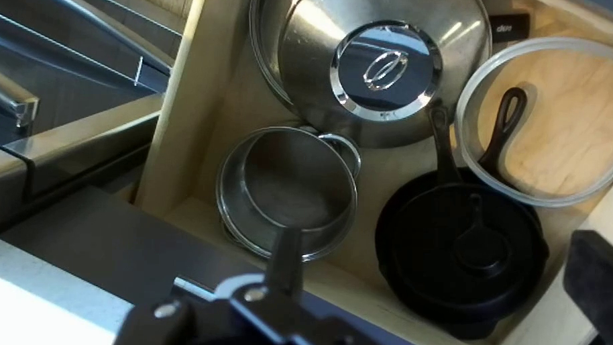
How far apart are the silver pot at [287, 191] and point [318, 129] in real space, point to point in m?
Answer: 0.138 m.
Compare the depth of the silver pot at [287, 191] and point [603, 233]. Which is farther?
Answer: The silver pot at [287, 191].
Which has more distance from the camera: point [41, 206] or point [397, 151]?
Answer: Point [397, 151].
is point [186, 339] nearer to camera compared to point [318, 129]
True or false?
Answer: True.
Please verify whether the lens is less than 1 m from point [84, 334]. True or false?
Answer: True.
